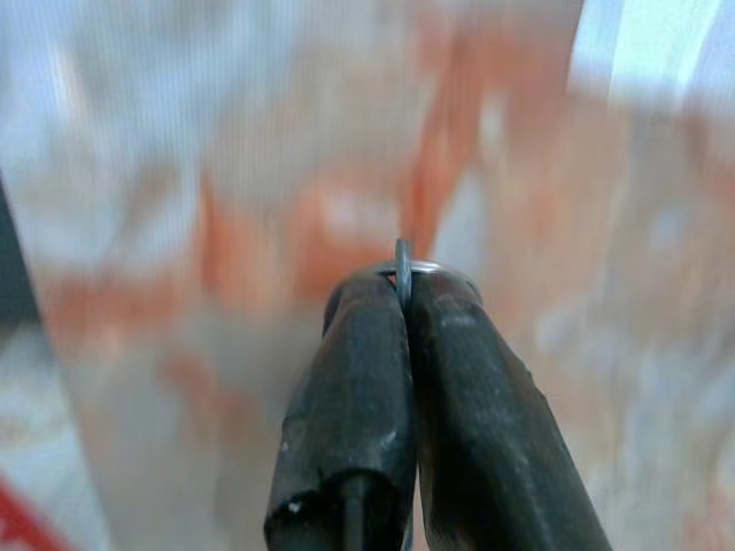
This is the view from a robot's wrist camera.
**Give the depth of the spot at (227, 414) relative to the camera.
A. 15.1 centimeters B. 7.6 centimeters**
A. 15.1 centimeters

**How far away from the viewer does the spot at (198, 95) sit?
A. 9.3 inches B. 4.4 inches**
B. 4.4 inches

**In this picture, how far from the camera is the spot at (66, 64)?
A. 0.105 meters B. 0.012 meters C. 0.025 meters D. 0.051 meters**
A. 0.105 meters

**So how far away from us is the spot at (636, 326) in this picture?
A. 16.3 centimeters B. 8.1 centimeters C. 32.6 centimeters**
A. 16.3 centimeters

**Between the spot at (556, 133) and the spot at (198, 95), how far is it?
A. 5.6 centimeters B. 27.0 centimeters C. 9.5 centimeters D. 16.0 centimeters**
C. 9.5 centimeters

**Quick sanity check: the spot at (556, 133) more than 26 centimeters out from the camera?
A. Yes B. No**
B. No

